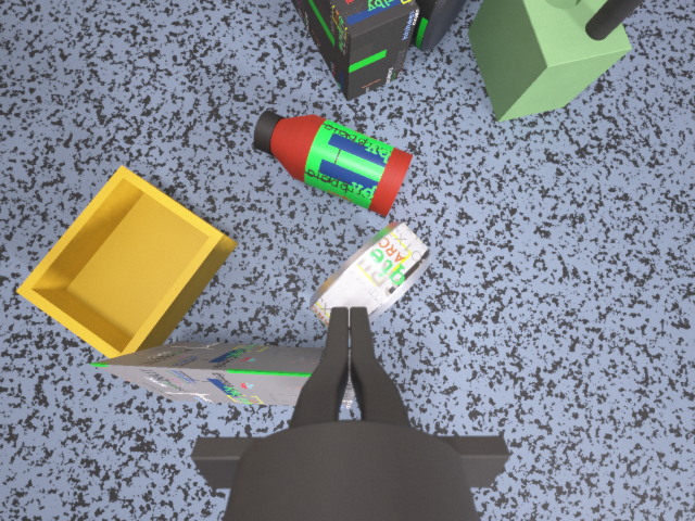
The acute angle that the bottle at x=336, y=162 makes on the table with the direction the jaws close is 23°.
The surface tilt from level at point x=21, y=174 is 0°.
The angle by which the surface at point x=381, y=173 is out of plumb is 76°.
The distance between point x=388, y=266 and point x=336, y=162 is 9 cm.
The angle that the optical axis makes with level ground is 82°.
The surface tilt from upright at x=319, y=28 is 0°.
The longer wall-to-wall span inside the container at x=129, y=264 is 10 cm.
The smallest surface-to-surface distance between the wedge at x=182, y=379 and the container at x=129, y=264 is 1 cm.
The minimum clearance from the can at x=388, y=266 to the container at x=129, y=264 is 8 cm.
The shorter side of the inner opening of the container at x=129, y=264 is 8 cm.
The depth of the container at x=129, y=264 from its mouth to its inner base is 3 cm.
